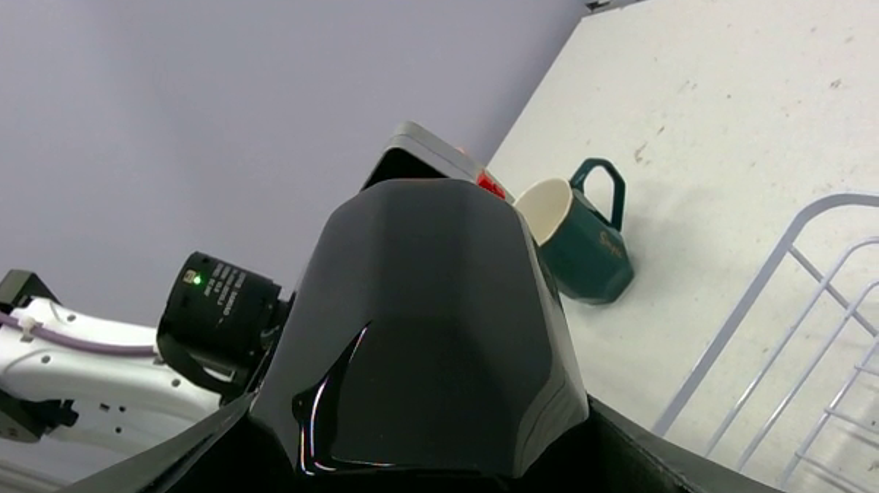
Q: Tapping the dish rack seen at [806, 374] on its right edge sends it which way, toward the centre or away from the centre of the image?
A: toward the centre
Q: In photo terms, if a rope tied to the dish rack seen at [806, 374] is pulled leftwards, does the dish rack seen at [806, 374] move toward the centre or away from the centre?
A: toward the centre
